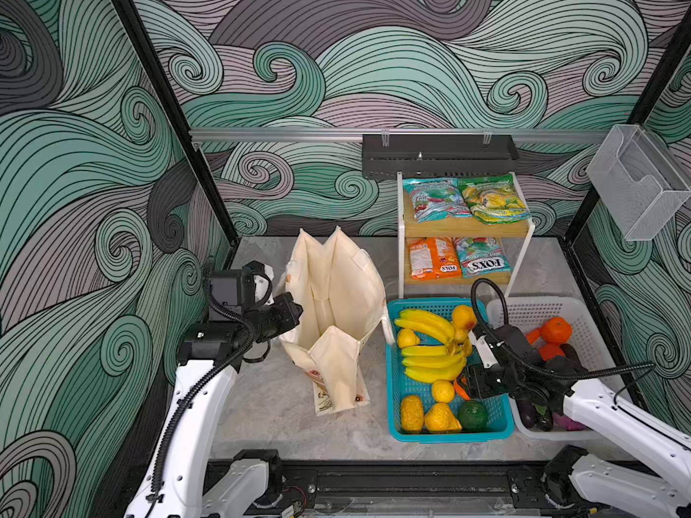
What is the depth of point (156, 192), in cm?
87.0
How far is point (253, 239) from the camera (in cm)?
122.5
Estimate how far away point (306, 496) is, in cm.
74.7
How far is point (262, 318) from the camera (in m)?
0.607
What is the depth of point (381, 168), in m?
0.898
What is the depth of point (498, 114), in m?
0.942
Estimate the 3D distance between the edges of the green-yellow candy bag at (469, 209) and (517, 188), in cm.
13.7
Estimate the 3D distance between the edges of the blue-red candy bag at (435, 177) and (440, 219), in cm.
12.7
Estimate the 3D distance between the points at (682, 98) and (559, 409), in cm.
77.2
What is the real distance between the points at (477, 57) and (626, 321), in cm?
81.5
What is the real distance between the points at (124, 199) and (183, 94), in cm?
32.5
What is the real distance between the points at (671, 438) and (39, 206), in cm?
98.8
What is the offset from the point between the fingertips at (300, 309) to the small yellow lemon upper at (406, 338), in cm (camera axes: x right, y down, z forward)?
23.6, 10.0, 18.6
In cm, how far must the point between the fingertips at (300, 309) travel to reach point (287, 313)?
10.8
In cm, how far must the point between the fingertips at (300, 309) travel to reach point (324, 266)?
15.3
